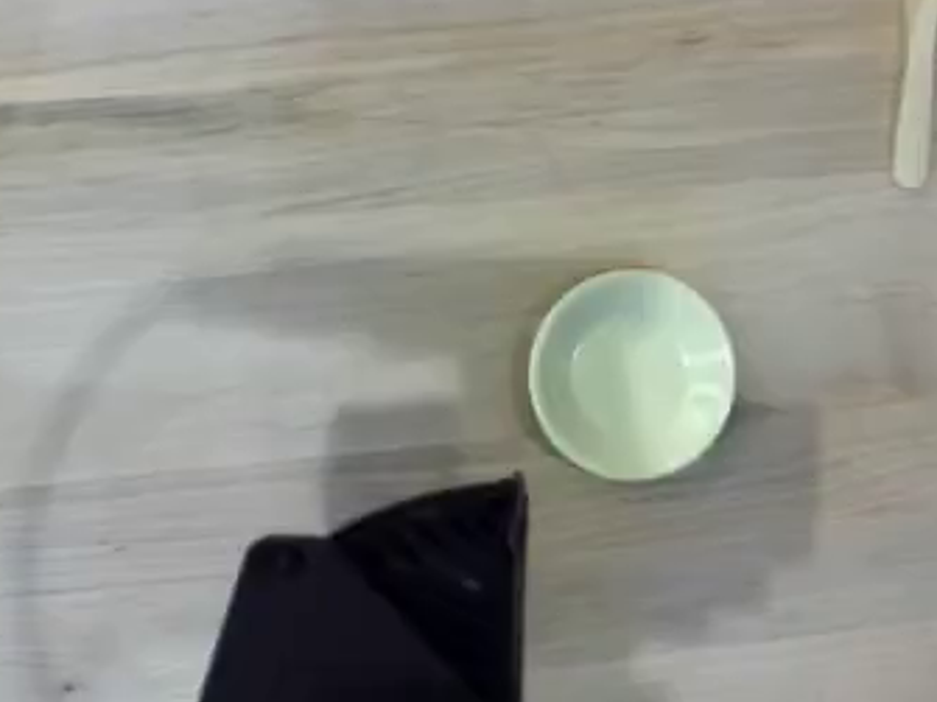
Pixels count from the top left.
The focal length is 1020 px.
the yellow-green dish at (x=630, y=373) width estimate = 81 millimetres
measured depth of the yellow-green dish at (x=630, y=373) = 393 millimetres
